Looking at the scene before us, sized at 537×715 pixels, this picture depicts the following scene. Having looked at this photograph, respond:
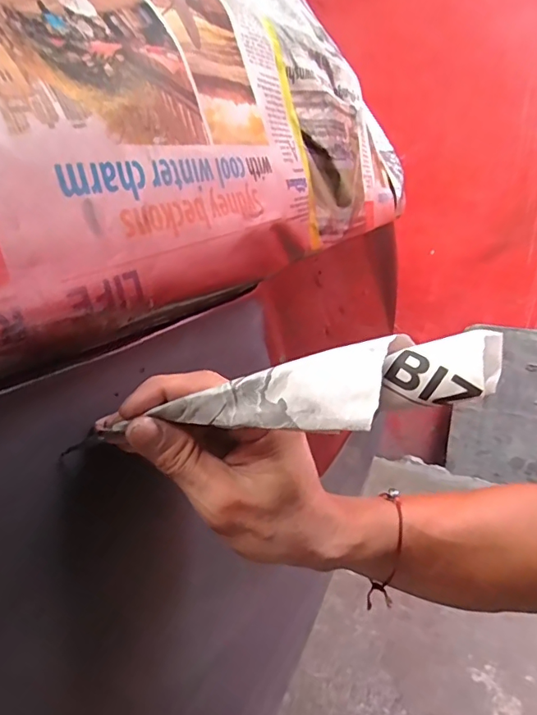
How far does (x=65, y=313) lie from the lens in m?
0.22

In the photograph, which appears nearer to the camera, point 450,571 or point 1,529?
point 1,529

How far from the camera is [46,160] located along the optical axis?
0.692 ft

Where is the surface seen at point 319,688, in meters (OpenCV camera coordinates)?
(0.135, 0.872, 1.300)

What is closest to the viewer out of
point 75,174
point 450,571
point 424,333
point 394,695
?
point 75,174

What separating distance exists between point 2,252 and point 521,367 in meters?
2.39

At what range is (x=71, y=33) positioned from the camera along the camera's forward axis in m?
0.25

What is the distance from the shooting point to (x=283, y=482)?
0.24m

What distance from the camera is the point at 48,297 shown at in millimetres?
209

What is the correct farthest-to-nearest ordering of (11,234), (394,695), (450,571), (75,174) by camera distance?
1. (394,695)
2. (450,571)
3. (75,174)
4. (11,234)

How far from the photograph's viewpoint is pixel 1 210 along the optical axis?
193 millimetres

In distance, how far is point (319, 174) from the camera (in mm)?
490

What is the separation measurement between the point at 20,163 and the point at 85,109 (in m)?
0.05

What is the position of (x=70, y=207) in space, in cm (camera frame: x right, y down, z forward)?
(-8.9, -6.7, 22.1)

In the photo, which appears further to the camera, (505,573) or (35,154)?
(505,573)

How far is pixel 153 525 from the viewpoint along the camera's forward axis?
0.30 meters

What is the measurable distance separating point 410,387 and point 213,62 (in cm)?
27.2

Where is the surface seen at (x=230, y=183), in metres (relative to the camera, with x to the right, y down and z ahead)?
(-0.026, -0.117, 0.332)

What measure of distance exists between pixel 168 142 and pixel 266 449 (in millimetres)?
180

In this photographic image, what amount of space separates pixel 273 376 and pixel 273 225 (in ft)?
0.65

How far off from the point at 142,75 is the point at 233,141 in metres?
0.09

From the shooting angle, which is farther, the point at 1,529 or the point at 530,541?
the point at 530,541

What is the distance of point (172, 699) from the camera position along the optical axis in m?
0.37
